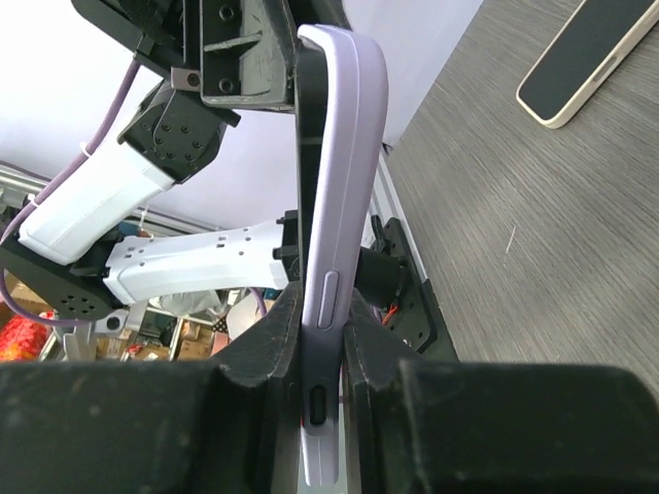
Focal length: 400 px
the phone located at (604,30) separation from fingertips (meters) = 0.310
